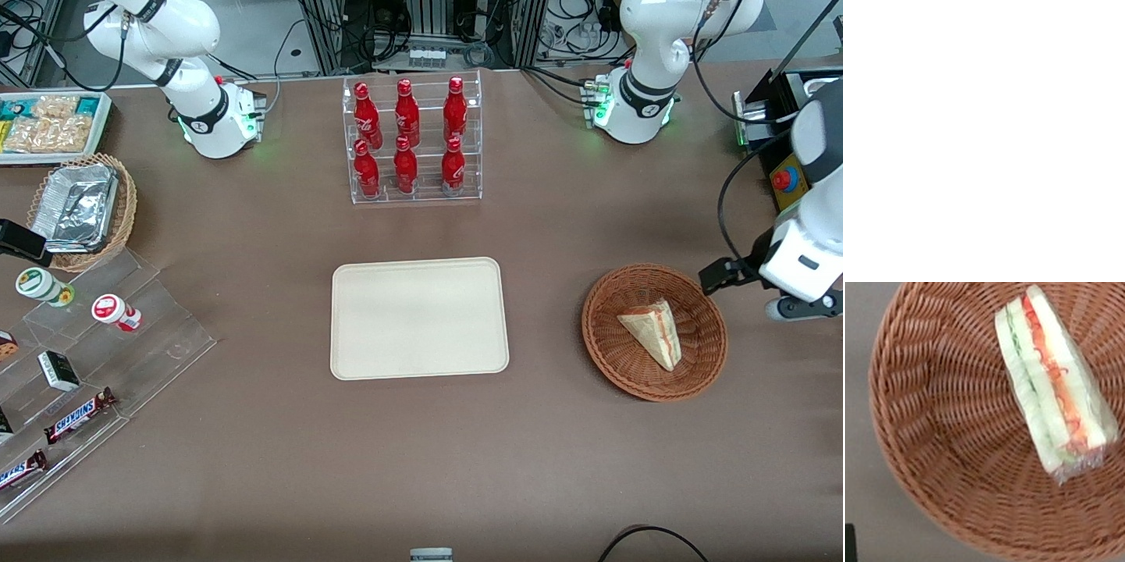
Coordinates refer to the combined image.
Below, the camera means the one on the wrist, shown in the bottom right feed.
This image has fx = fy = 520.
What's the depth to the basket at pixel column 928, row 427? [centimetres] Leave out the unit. 47.0
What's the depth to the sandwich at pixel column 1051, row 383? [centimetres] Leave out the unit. 36.2
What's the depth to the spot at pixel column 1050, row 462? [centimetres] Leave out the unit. 34.3
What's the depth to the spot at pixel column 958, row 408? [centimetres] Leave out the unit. 46.8
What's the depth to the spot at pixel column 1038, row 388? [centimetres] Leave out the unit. 36.5
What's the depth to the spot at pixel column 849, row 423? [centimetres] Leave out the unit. 49.7
